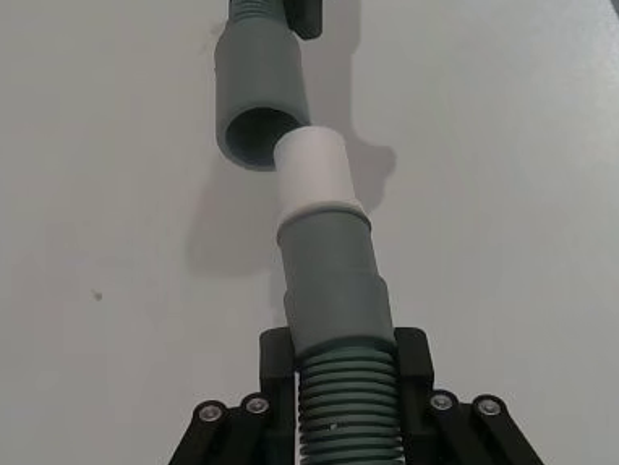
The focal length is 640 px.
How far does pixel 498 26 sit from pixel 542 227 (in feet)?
0.365

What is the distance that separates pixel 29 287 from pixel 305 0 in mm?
287

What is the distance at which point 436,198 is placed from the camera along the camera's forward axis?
32.7cm

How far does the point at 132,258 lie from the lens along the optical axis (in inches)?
15.32

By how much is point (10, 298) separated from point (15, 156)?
10.2 centimetres

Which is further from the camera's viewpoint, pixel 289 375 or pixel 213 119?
pixel 213 119

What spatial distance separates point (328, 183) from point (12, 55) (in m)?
0.388

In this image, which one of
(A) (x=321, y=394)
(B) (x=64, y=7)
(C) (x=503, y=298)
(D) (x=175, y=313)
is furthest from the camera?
(B) (x=64, y=7)

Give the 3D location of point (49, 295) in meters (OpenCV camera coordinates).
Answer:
(-0.164, 0.040, 0.403)

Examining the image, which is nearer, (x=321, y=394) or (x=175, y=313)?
(x=321, y=394)

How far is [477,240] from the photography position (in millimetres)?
313

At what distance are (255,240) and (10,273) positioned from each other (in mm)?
176

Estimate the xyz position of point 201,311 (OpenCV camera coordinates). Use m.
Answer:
(-0.061, 0.045, 0.361)

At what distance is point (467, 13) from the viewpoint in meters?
0.346

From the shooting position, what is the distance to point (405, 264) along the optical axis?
0.323 meters

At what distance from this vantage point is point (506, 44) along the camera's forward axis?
334 millimetres

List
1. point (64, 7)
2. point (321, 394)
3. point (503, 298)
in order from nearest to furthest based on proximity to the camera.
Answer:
point (321, 394), point (503, 298), point (64, 7)

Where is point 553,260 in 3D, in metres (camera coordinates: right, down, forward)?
(0.115, 0.013, 0.298)

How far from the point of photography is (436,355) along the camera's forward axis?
0.305 metres

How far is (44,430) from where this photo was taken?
14.71 inches

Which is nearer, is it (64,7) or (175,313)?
(175,313)

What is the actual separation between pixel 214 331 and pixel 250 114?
0.190 m

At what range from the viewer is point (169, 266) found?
1.239 ft
